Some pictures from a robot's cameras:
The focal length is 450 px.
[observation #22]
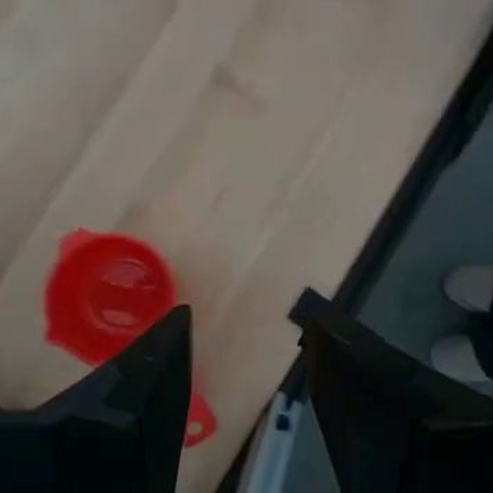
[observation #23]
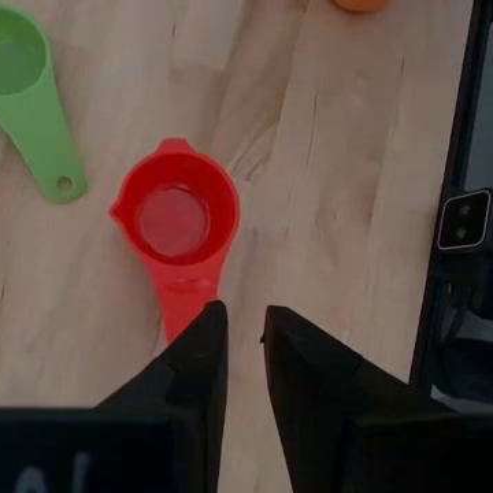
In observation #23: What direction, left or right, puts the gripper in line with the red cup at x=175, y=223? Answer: left
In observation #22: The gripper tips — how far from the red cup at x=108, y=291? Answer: 7.9 in
